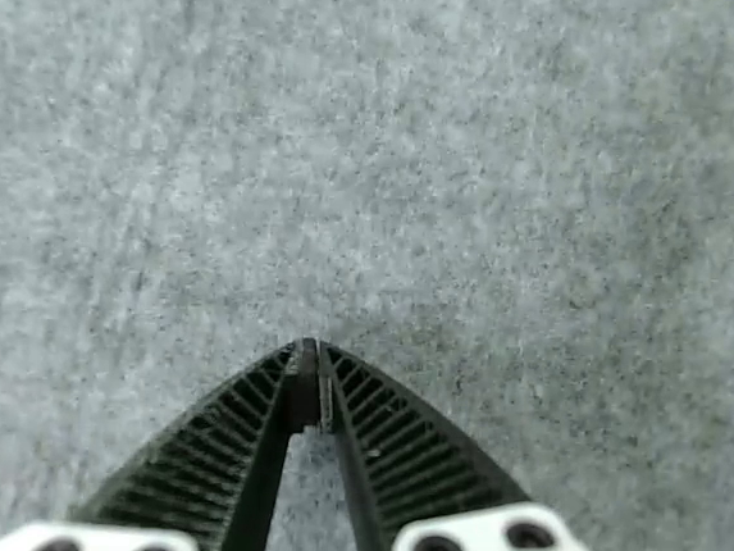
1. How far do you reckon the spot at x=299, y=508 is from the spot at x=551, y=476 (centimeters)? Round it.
6 centimeters
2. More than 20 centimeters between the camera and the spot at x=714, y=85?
no
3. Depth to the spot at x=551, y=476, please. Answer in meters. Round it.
0.13 meters
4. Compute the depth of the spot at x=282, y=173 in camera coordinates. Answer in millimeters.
136 millimeters
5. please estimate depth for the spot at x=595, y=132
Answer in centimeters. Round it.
14 centimeters
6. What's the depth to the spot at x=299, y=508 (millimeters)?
131 millimeters
